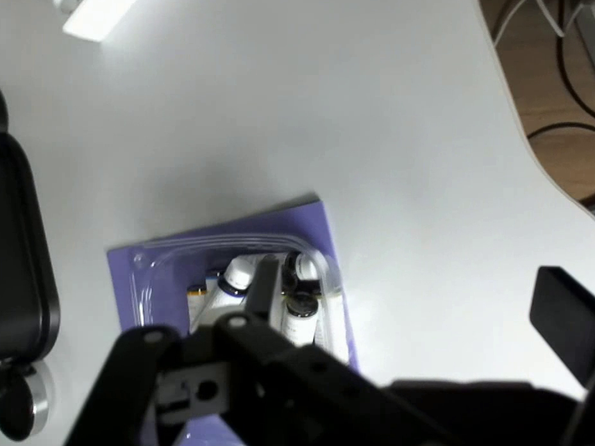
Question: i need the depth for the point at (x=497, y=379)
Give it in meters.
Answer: 0.316 m.

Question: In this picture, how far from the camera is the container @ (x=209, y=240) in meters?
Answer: Roughly 0.423 m.

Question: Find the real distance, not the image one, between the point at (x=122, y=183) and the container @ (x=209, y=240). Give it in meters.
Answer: Close to 0.127 m.

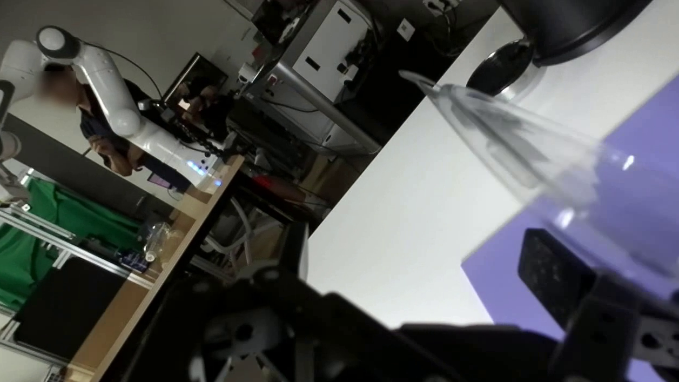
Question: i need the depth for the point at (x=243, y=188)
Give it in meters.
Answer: 1.522 m.

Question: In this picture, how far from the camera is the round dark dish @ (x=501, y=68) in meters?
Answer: Roughly 0.462 m.

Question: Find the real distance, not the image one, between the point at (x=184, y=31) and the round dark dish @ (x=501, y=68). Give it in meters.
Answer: Close to 3.383 m.

